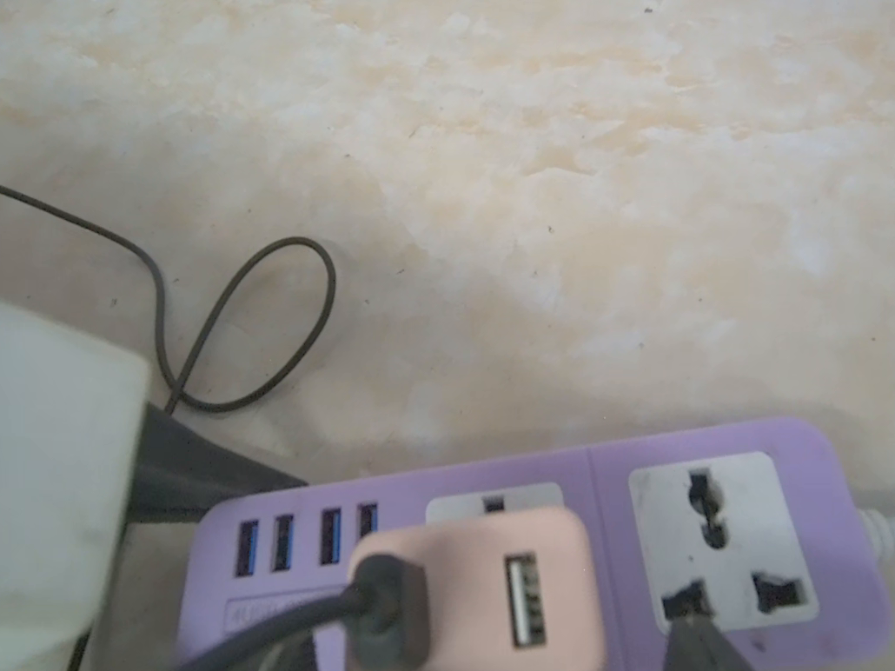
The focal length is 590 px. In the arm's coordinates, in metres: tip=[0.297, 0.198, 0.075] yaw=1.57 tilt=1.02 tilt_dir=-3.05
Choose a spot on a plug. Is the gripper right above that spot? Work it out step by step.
Plug: pixel (518, 644)
Going straight down, the gripper lands at: (493, 616)
Error right in the picture ≈ 0.005 m
Error up in the picture ≈ -0.004 m
Picture right, in the arm's axes = (cos(yaw), sin(yaw)) = (cos(1.57), sin(1.57)) = (0.001, 1.000)
Picture up, in the arm's axes = (-sin(yaw), cos(yaw)) = (-1.000, 0.001)
Move = error right × picture right + error up × picture up = 0.005 × (0.001, 1.000) + (-0.004) × (-1.000, 0.001) = (0.004, 0.005) m
Target = tip + move = (0.297, 0.198) + (0.004, 0.005) = (0.301, 0.203) m
Length of the move = √(0.004² + 0.005²) = 0.006 m
Lined up (within 0.02 m)? 0.006 < 0.02, so yes
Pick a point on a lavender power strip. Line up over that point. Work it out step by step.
Lavender power strip: pixel (228, 601)
Going straight down, the gripper lands at: (493, 616)
Error right in the picture ≈ -0.065 m
Error up in the picture ≈ 0.005 m
Picture right, in the arm's axes = (cos(yaw), sin(yaw)) = (cos(1.57), sin(1.57)) = (0.001, 1.000)
Picture up, in the arm's axes = (-sin(yaw), cos(yaw)) = (-1.000, 0.001)
Move = error right × picture right + error up × picture up = -0.065 × (0.001, 1.000) + 0.005 × (-1.000, 0.001) = (-0.005, -0.065) m
Target = tip + move = (0.297, 0.198) + (-0.005, -0.065) = (0.292, 0.133) m
Length of the move = √((-0.005)² + (-0.065)²) = 0.065 m
Already lined up (within 0.02 m)? 0.065 ≥ 0.02, so no
